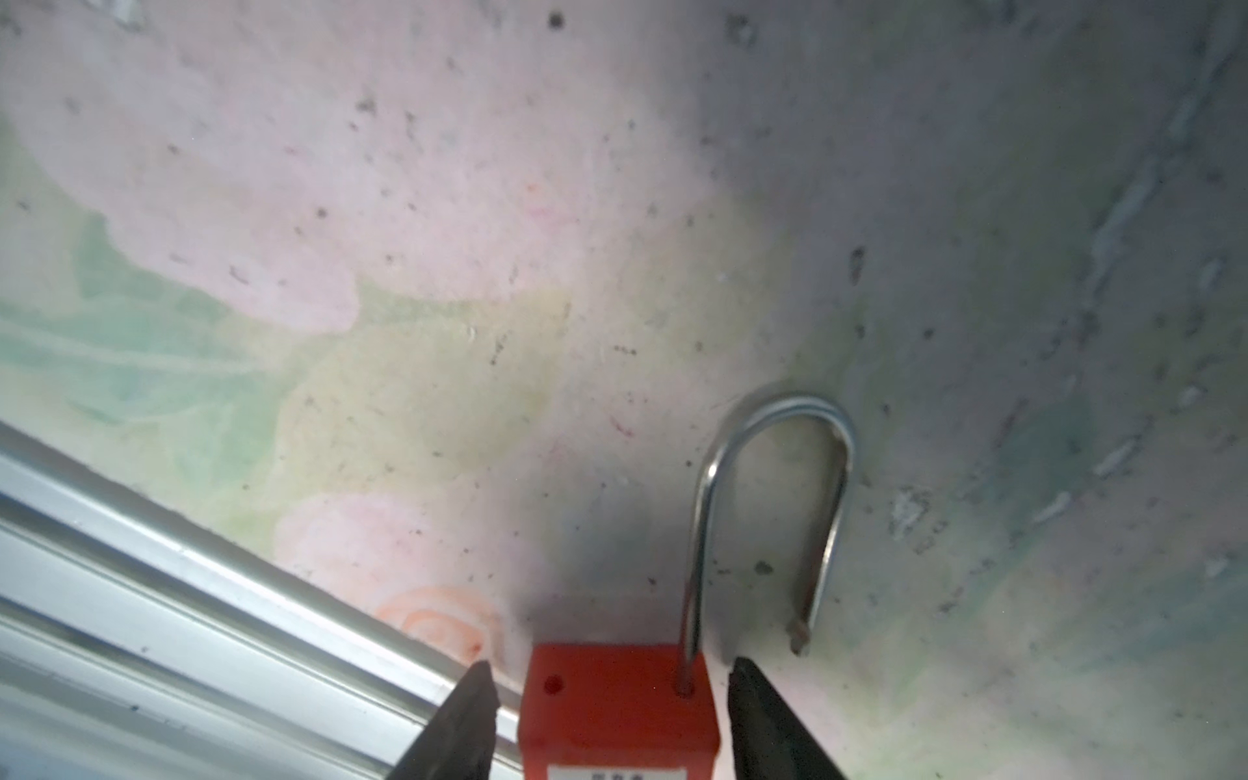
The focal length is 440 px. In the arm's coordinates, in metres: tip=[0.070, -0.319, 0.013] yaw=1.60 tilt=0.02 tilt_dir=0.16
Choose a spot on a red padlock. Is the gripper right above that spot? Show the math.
Red padlock: pixel (617, 705)
Going straight down, the gripper lands at: (603, 680)
Offset right in the picture ≈ 0.003 m
Offset up in the picture ≈ 0.001 m
Picture right, in the arm's axes = (cos(yaw), sin(yaw)) = (cos(1.60), sin(1.60)) = (-0.029, 1.000)
Picture up, in the arm's axes = (-sin(yaw), cos(yaw)) = (-1.000, -0.029)
Move = offset right · picture right + offset up · picture up = 0.003 · (-0.029, 1.000) + 0.001 · (-1.000, -0.029) = (-0.001, 0.003) m
New position = tip + move = (0.070, -0.319) + (-0.001, 0.003) = (0.069, -0.316) m
Distance to move = √((-0.001)² + 0.003²) = 0.003 m
Lined up (within 0.02 m)? 0.003 < 0.02, so yes
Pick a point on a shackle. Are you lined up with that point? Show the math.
Shackle: pixel (756, 413)
Going straight down, the gripper lands at: (603, 680)
Offset right in the picture ≈ 0.027 m
Offset up in the picture ≈ 0.056 m
Picture right, in the arm's axes = (cos(yaw), sin(yaw)) = (cos(1.60), sin(1.60)) = (-0.029, 1.000)
Picture up, in the arm's axes = (-sin(yaw), cos(yaw)) = (-1.000, -0.029)
Move = offset right · picture right + offset up · picture up = 0.027 · (-0.029, 1.000) + 0.056 · (-1.000, -0.029) = (-0.057, 0.025) m
New position = tip + move = (0.070, -0.319) + (-0.057, 0.025) = (0.013, -0.294) m
Distance to move = √((-0.057)² + 0.025²) = 0.062 m
Lined up (within 0.02 m)? 0.062 ≥ 0.02, so no
